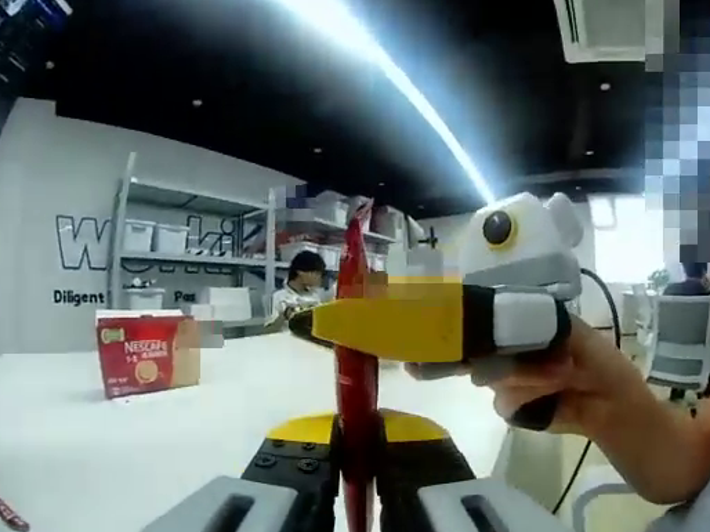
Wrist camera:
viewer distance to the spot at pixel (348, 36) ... 1459 mm
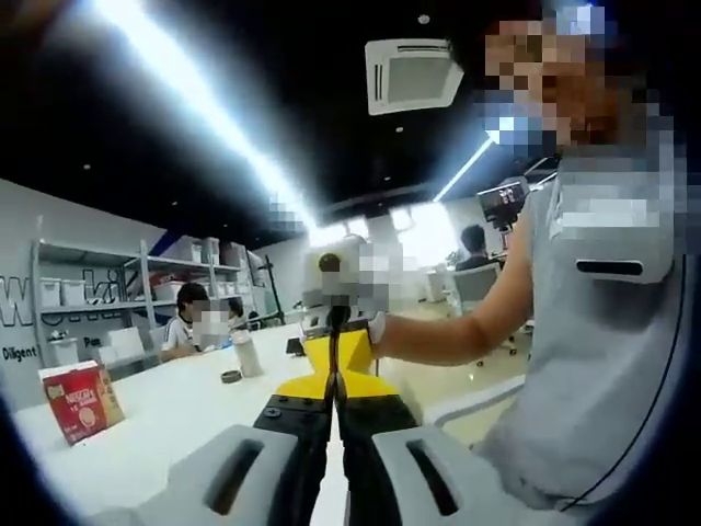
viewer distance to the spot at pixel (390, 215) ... 5119 mm
